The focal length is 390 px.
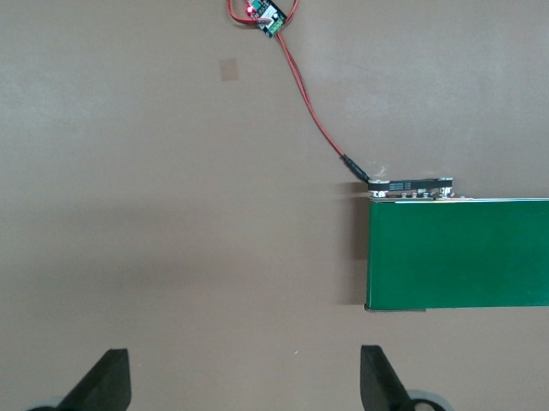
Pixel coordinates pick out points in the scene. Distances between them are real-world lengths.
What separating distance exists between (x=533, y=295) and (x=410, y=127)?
0.283m

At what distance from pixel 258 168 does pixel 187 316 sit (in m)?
0.254

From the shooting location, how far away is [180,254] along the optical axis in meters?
0.586

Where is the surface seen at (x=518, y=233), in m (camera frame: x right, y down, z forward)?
(0.323, 0.038, 0.518)

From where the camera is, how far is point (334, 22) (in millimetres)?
533

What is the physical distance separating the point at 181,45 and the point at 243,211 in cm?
24.5

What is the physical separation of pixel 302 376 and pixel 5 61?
25.03 inches

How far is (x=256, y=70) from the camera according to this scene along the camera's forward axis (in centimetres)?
54.2

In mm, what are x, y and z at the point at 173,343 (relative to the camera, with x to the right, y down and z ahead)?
(-159, 217, 610)

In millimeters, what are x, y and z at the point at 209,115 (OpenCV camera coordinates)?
(-91, -127, 552)

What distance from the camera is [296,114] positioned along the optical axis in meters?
0.554

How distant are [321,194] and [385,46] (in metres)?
0.223

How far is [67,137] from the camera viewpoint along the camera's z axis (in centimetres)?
55.3

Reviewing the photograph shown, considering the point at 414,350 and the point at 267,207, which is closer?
the point at 267,207

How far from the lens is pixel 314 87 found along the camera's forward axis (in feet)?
1.797

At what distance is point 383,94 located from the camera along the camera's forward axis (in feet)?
1.808

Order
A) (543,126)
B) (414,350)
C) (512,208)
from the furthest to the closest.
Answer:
(414,350), (543,126), (512,208)

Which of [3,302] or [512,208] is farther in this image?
[3,302]

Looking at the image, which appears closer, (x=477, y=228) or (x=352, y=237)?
(x=477, y=228)

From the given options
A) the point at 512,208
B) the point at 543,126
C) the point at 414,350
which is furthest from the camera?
the point at 414,350

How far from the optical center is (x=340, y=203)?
57.7 cm

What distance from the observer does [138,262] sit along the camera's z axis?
58.6 cm

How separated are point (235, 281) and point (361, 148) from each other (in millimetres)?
271
